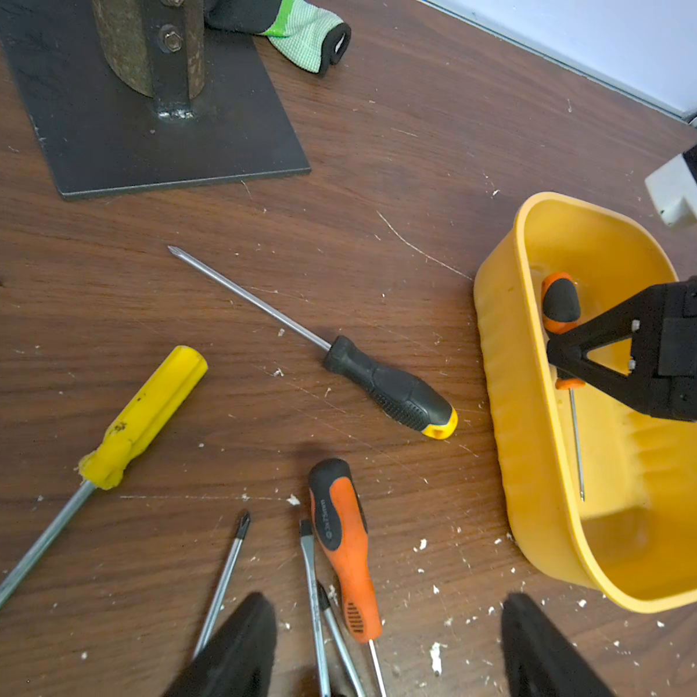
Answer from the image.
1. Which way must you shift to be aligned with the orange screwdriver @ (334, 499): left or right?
Left
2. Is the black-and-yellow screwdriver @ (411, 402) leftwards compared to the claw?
No
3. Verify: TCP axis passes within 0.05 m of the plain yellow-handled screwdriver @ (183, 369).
No
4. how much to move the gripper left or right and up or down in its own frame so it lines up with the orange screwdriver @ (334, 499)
Left 2.4 cm; down 5.1 cm
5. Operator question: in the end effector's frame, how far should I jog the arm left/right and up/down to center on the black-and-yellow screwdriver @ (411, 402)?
Right 1.6 cm; down 2.8 cm
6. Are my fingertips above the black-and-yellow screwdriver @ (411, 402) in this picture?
No
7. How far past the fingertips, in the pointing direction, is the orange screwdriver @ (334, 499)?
About 8.5 cm
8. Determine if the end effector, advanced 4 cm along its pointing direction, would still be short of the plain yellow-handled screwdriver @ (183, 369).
Yes
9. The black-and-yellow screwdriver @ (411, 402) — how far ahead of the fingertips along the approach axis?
About 13.5 cm
